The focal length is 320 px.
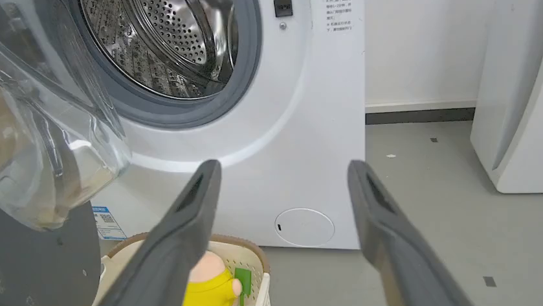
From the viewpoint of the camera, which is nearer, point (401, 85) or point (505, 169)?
point (505, 169)

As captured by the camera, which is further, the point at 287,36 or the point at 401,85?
the point at 401,85

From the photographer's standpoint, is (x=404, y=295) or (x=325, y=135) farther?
(x=325, y=135)

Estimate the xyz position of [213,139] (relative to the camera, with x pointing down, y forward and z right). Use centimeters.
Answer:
(-2.3, 53.7, -9.7)

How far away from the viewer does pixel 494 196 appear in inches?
27.50

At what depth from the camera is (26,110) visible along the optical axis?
0.741 ft

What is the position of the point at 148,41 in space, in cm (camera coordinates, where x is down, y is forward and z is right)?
(-28.3, 81.0, -31.2)

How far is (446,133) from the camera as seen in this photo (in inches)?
36.16

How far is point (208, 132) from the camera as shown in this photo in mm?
532

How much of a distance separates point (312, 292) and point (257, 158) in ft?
0.920

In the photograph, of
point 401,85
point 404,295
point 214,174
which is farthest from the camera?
point 401,85

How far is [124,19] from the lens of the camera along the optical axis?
73.2 cm

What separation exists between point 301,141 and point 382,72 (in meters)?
0.533

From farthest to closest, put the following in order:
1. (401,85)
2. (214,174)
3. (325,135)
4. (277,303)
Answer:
(401,85)
(277,303)
(325,135)
(214,174)

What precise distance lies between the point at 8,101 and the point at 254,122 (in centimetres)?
32.5

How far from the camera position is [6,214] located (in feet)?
0.696

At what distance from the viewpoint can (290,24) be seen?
405 millimetres

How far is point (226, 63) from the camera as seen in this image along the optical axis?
0.842m

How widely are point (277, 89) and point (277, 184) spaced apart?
169mm

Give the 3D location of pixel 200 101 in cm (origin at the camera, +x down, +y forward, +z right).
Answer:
(-8.4, 51.8, -11.5)

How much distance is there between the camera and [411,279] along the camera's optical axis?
6.8cm

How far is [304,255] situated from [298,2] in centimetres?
48.4

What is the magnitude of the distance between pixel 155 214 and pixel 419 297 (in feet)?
2.169
